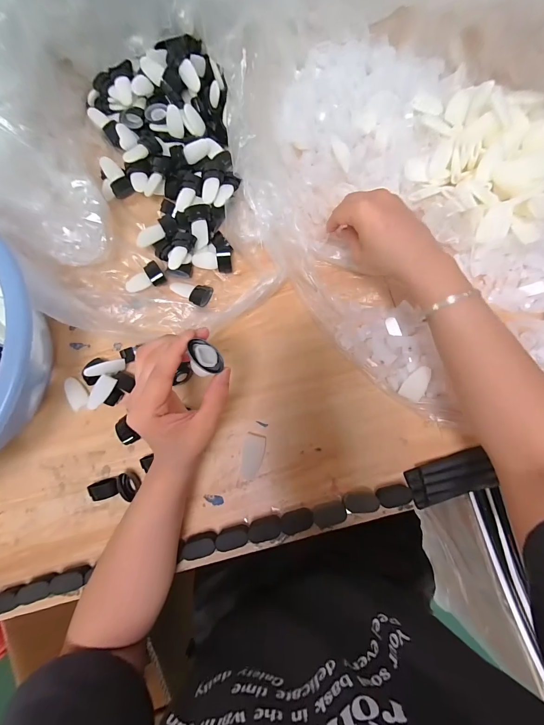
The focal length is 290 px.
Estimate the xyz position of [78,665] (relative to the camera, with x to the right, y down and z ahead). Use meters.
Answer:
(-0.166, 0.260, 0.253)

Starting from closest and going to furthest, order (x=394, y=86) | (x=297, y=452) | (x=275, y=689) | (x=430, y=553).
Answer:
(x=275, y=689), (x=297, y=452), (x=394, y=86), (x=430, y=553)

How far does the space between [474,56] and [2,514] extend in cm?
86.5

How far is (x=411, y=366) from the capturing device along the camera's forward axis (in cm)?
35.0

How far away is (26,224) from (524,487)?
0.600 meters

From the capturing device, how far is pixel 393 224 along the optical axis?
0.885 ft

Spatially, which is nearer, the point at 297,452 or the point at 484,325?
the point at 484,325

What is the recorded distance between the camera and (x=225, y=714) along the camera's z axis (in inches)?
8.33

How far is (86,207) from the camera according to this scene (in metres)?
0.353

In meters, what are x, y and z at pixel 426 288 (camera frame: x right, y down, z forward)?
(0.145, -0.070, 0.277)

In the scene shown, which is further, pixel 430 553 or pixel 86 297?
pixel 430 553

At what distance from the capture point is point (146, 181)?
16.19 inches

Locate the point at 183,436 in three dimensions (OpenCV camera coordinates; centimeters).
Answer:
(-7.3, 6.1, 24.2)

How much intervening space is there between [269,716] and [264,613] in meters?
0.128

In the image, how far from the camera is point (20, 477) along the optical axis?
1.215 feet

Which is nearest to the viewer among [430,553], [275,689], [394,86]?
[275,689]

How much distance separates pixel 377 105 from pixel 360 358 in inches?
13.59

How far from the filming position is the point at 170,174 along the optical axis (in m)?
0.411

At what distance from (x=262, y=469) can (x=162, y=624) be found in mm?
318

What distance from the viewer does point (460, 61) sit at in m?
0.423

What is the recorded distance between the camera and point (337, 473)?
0.347 m

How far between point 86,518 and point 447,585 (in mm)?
998

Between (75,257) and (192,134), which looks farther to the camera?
(192,134)
